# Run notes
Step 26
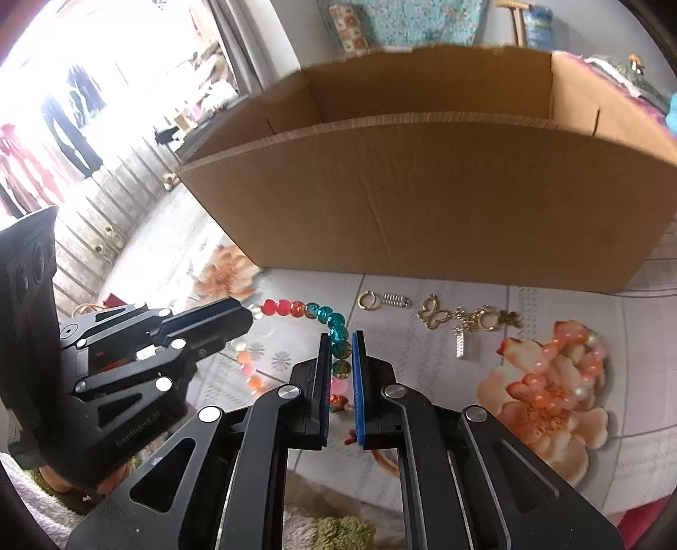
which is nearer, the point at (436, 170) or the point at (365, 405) The point at (365, 405)
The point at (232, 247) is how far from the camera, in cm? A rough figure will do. 25 centimetres
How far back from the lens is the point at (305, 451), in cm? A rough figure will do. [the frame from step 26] 13 centimetres
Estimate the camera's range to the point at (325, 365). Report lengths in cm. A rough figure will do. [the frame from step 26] 10 centimetres
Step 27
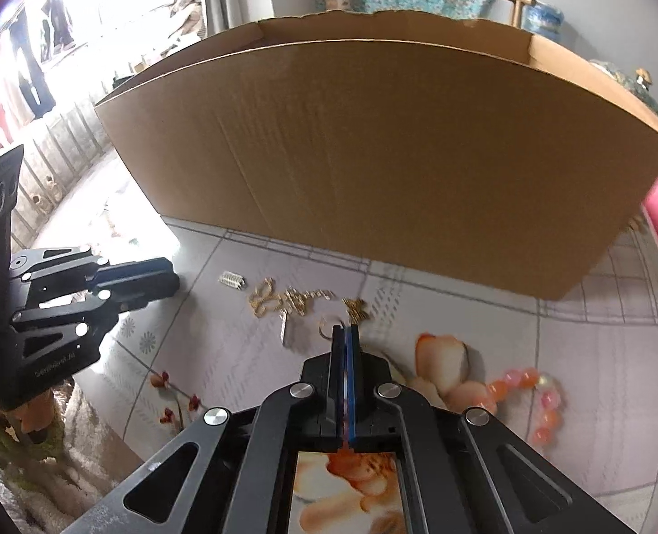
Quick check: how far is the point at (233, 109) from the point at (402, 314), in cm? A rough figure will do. 14 centimetres
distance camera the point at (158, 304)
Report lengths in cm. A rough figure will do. 18 centimetres
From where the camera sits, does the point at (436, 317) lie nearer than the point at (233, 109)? Nope
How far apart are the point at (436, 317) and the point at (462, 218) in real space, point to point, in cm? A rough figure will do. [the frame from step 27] 6 centimetres
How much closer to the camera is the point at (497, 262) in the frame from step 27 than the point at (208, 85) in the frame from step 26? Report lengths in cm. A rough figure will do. 120 centimetres
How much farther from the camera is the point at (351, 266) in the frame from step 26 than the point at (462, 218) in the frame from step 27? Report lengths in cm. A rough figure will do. 7 centimetres
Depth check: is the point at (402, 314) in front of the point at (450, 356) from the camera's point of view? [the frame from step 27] Nope
